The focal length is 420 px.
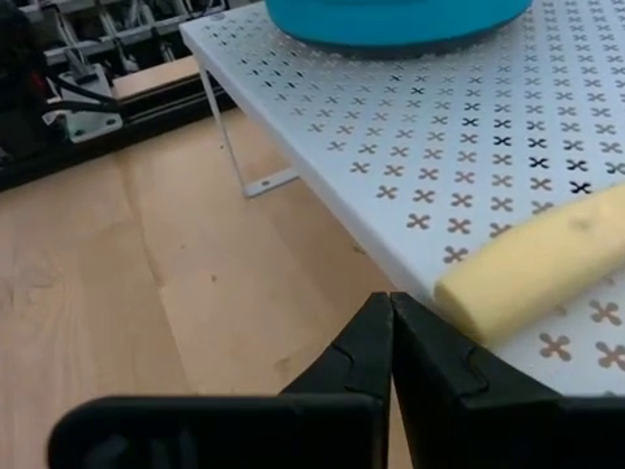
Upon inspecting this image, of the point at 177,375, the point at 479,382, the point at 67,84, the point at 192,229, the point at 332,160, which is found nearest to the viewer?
the point at 479,382

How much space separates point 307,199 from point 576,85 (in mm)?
218

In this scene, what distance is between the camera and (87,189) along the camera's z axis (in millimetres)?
402

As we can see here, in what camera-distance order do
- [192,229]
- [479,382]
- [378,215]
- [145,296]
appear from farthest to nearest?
[192,229]
[145,296]
[378,215]
[479,382]

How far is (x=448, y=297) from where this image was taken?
92 mm

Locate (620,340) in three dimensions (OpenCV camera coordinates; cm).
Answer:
(6.7, 2.3, 8.5)

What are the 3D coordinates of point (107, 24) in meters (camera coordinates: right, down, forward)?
(-0.799, -0.823, 1.702)

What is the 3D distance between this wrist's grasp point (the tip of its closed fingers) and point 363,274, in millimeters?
175

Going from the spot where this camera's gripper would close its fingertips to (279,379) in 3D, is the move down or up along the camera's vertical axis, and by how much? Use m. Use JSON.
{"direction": "down", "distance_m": 0.063}

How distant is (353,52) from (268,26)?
0.233ft

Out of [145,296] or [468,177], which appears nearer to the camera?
[468,177]

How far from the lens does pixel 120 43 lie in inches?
69.17

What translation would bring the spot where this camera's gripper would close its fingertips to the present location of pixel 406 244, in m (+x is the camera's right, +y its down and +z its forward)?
(0.007, -0.017, 0.006)

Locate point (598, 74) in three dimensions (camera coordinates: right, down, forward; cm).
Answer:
(11.7, -6.5, 16.2)

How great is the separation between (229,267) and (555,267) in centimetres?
24.4

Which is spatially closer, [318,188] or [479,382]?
[479,382]

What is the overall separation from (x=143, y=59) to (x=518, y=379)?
2082 mm

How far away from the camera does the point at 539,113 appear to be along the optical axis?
5.83 inches

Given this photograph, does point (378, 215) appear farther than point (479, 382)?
Yes

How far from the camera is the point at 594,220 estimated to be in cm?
9.6

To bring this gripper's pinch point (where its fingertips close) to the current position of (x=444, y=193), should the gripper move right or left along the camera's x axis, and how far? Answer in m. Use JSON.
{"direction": "right", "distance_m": 0.021}

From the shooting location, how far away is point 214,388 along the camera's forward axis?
24.1 cm

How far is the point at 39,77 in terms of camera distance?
1.350 ft

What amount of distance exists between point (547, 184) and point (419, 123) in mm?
53

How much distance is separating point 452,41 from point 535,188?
0.311 feet

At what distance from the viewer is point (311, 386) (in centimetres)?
6.0

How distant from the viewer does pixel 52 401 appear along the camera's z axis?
252 mm
